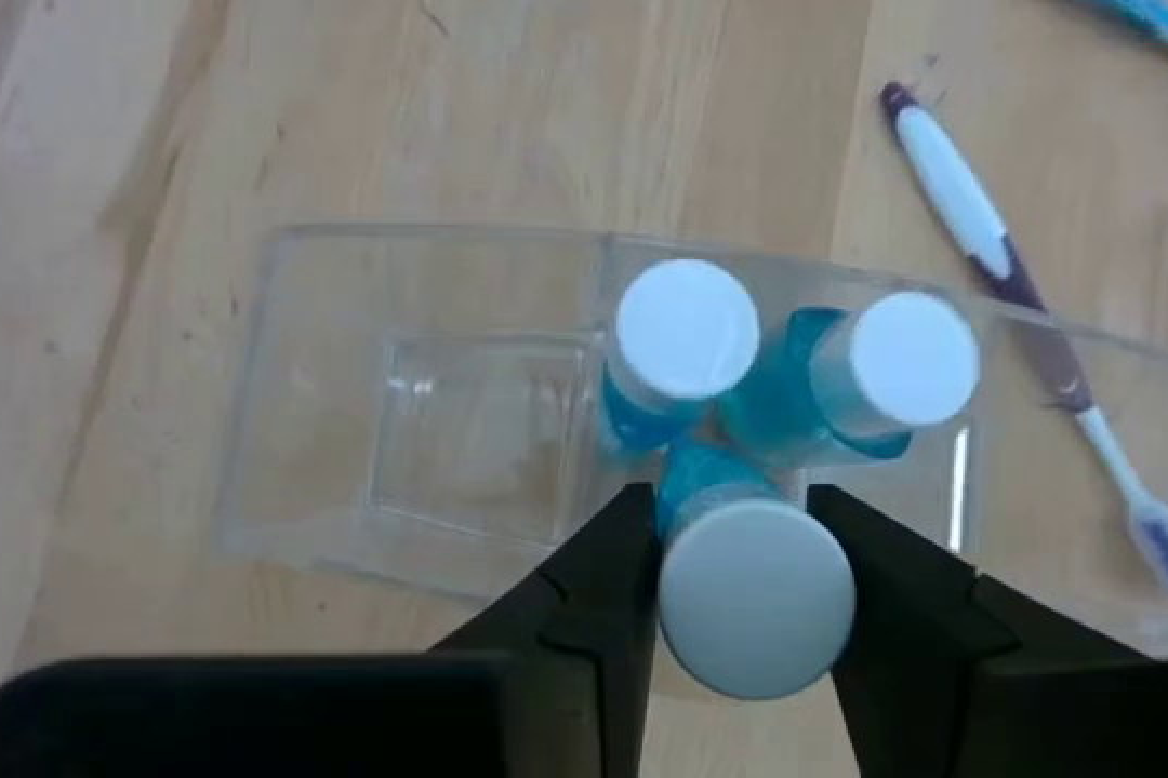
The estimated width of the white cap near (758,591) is 0.9 inches.
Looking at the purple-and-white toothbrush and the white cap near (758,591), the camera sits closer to the white cap.
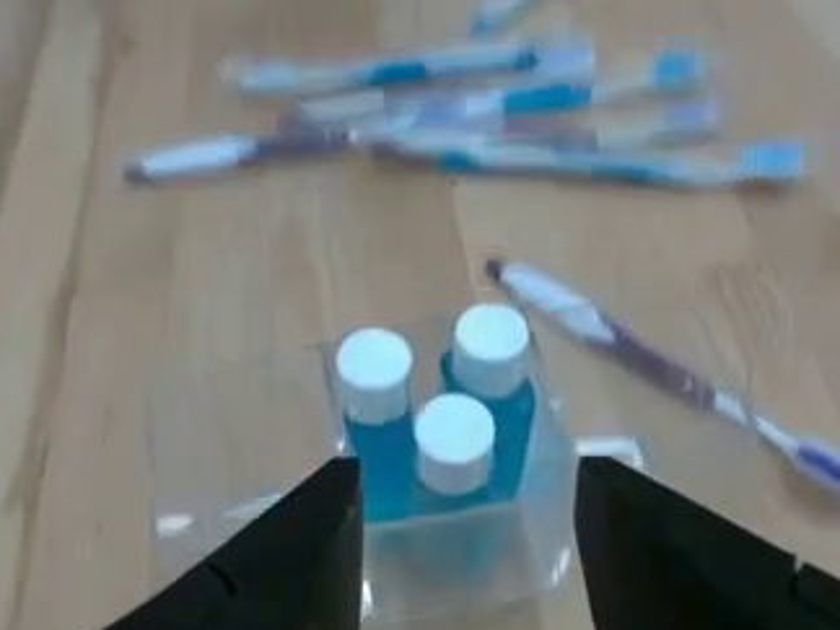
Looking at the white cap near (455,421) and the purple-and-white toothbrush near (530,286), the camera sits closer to the white cap.
